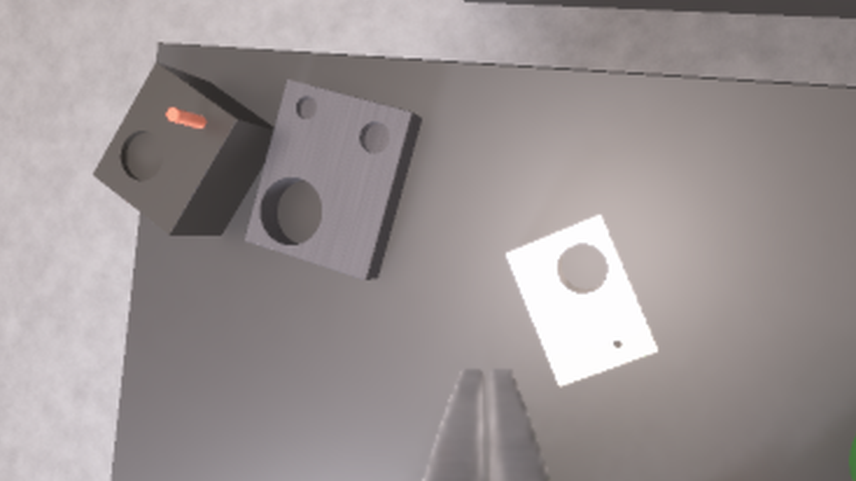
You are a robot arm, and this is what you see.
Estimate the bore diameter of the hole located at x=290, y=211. roughly 48mm
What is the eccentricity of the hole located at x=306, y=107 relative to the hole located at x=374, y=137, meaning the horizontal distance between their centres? roughly 56mm
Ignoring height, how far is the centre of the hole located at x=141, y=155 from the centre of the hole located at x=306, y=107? roughly 110mm
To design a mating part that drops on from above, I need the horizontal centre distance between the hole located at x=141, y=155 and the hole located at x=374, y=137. roughly 156mm
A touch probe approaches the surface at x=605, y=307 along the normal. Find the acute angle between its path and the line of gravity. roughly 0 deg
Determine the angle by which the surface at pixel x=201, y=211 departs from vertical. roughly 0 deg
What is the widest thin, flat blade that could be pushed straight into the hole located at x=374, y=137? roughly 22mm
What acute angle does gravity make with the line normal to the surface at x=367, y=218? roughly 1 deg
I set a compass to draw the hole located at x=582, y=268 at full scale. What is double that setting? roughly 31mm
